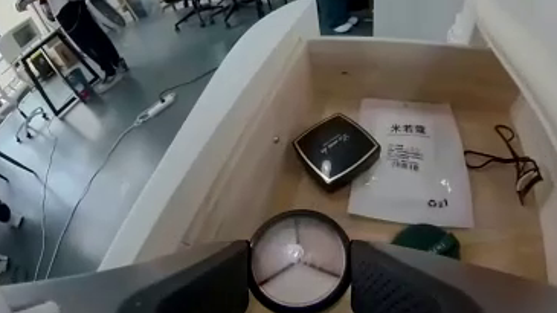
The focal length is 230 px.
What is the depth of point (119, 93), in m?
1.798
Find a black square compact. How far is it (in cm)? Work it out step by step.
Location: (338, 148)
Opposite edges: (307, 171), (364, 128)
Apparent size = sqrt((364 - 307)^2 + (171 - 128)^2) = 71 px
Actual size: about 7.3 cm
Distance = focal length * actual size / apparent size = 230 * 7.3 / 71 = 23.6 cm
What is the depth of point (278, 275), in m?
0.086
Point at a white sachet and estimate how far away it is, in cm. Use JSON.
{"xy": [415, 164], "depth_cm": 21.0}
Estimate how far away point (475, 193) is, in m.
0.179
